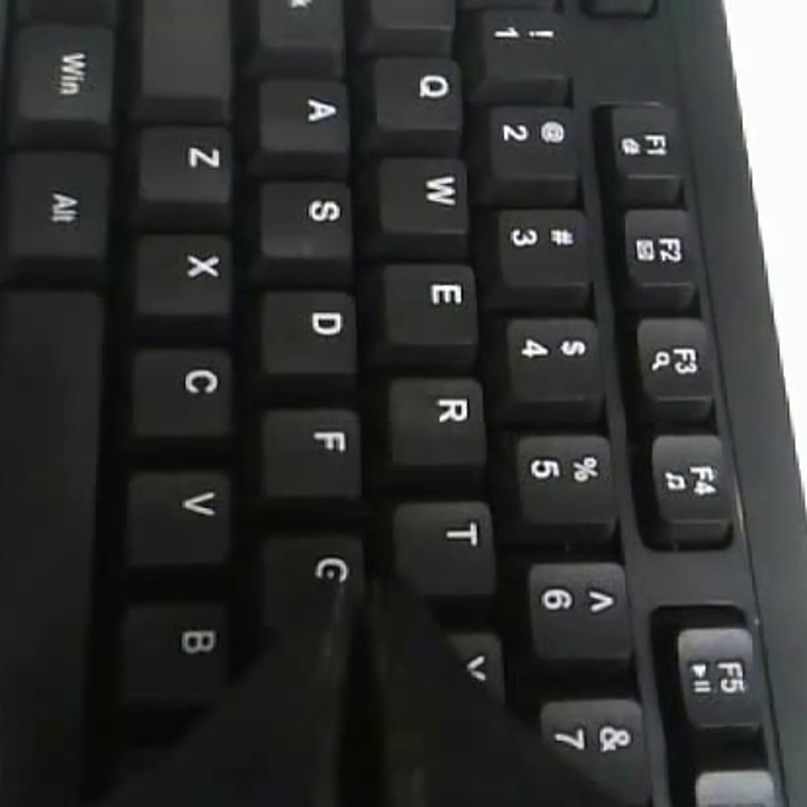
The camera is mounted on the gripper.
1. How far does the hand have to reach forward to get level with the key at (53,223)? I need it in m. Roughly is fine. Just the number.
0.05
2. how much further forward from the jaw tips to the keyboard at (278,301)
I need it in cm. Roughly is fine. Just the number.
4
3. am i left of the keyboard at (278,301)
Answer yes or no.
no
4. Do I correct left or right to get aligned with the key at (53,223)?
left
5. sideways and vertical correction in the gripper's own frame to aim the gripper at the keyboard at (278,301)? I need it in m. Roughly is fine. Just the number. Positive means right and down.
[-0.01, -0.04]
